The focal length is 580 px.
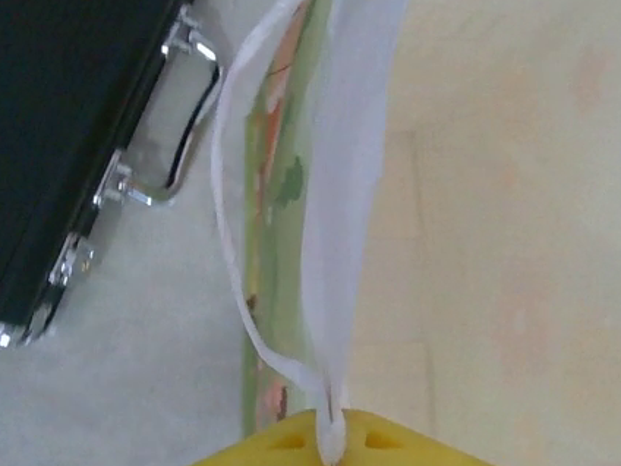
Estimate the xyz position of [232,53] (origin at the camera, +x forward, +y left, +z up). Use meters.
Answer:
(0.371, 0.050, 0.116)

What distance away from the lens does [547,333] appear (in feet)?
0.905

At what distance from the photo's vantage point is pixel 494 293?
0.985ft

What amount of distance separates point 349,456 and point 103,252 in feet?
1.001

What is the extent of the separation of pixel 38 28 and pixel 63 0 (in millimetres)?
19

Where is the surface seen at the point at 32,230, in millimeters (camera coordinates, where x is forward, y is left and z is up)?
(283, 135, 1)

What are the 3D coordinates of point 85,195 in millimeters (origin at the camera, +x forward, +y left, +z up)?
(299, 115, 19)

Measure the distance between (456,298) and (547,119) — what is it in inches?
4.24

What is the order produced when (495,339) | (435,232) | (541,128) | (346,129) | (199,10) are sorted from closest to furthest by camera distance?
(346,129), (541,128), (495,339), (435,232), (199,10)

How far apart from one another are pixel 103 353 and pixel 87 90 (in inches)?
6.02

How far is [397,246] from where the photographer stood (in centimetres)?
33.1

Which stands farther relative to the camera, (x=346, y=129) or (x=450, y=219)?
(x=450, y=219)

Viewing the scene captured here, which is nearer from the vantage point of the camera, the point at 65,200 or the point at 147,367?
the point at 65,200

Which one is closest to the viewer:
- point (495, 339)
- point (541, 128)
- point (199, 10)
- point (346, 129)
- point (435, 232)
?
point (346, 129)

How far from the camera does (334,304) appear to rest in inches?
3.19

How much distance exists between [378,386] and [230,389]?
0.299 ft

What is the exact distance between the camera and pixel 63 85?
0.291 metres

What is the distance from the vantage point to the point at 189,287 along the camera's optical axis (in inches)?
13.93

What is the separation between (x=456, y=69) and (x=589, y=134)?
70 millimetres

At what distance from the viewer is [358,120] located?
3.23 inches

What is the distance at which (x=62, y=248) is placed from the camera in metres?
0.296

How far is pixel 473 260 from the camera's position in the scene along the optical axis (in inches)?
12.19

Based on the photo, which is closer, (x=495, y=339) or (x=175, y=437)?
(x=495, y=339)
